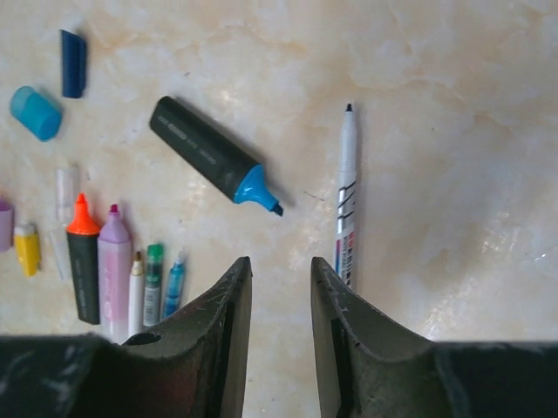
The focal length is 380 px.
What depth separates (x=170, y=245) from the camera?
255 mm

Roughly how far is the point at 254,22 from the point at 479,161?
0.135m

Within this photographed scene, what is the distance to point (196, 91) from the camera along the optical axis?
0.734 ft

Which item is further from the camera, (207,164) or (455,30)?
(207,164)

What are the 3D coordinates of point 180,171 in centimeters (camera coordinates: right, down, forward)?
(-6.2, -2.4, 24.0)

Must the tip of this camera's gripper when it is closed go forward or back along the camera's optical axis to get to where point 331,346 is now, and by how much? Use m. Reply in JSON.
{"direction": "back", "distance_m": 0.073}

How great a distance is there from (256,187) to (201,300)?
11.3 cm

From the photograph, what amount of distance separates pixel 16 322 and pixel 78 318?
10.4 cm

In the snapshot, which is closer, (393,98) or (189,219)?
(393,98)

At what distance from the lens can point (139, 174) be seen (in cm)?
25.4

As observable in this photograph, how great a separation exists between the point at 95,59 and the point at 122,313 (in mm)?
175

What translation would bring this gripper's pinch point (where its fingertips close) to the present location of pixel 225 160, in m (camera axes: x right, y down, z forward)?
(-0.030, -0.048, 0.059)

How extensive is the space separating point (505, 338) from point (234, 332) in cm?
15.8

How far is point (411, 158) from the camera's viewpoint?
0.598ft

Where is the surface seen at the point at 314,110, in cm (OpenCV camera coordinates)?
(1.9, -5.2, 19.7)

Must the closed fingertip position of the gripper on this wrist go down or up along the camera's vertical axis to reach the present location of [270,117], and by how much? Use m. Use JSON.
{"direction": "up", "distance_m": 0.072}

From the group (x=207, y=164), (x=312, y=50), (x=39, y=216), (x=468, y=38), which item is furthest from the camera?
(x=39, y=216)

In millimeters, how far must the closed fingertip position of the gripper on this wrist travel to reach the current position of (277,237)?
72

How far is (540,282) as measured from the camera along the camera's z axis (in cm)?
16.9

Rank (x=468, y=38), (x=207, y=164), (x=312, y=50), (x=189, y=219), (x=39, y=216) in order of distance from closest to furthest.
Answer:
(x=468, y=38) → (x=312, y=50) → (x=207, y=164) → (x=189, y=219) → (x=39, y=216)

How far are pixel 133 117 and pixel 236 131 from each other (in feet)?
0.251

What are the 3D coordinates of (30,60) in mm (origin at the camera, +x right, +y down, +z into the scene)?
(-178, -107, 275)

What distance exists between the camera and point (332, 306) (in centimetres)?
9.3

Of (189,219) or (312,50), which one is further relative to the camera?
(189,219)

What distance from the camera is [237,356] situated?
0.093m

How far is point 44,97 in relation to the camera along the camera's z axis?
0.276 meters

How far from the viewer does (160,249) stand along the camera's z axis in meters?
0.256
